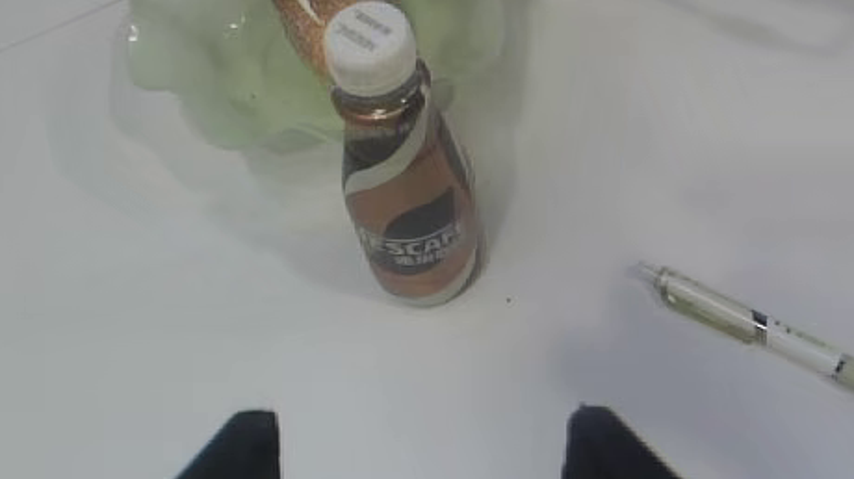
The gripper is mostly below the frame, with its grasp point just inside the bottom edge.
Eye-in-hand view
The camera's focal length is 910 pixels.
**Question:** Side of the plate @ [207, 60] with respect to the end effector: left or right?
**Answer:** That's left.

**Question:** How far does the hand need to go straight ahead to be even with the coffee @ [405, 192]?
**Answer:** The coffee @ [405, 192]: 242 millimetres.

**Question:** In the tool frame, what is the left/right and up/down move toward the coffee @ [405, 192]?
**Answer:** It's 3 millimetres to the left and 41 millimetres down.

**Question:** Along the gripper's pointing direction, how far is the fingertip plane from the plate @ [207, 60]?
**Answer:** 422 millimetres along the approach axis.

